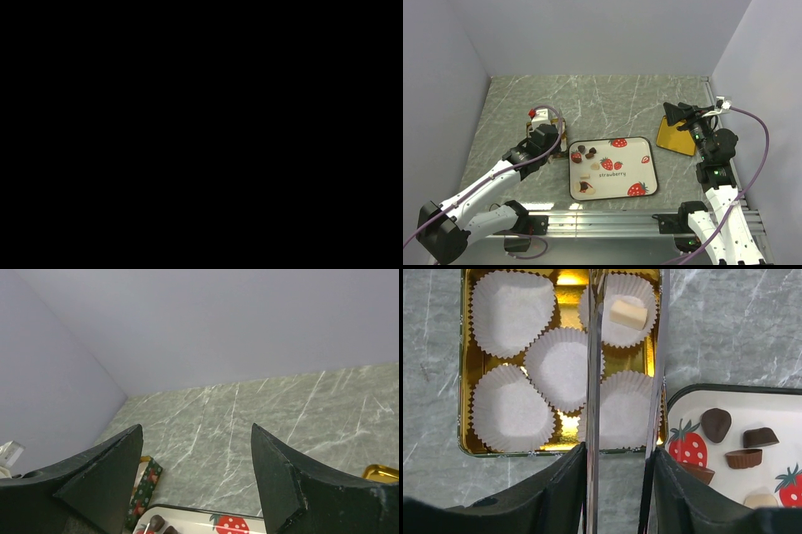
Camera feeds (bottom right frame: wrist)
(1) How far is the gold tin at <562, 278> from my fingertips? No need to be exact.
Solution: 20 centimetres, roughly.
